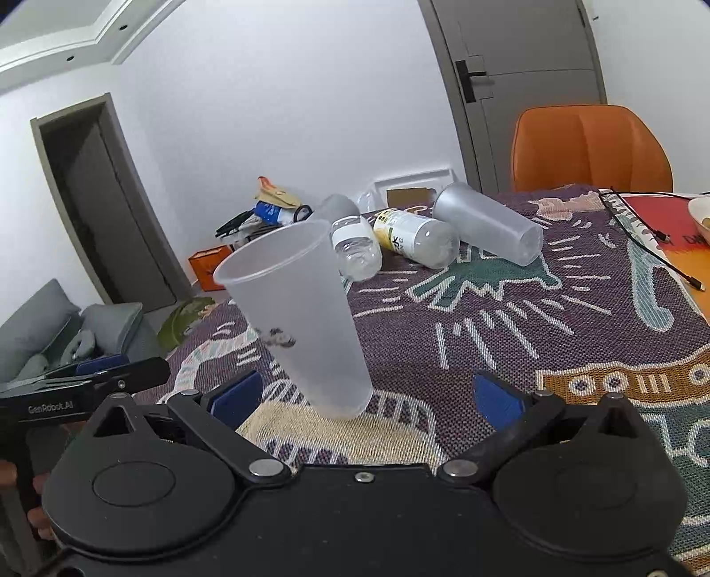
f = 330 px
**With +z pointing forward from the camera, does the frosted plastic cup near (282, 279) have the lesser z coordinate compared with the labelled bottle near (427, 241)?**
yes

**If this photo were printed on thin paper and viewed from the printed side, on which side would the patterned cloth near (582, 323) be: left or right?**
right

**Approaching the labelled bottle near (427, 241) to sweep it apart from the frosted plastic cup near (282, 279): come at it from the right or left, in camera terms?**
left

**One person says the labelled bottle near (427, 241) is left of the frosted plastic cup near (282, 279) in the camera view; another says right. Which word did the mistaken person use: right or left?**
left

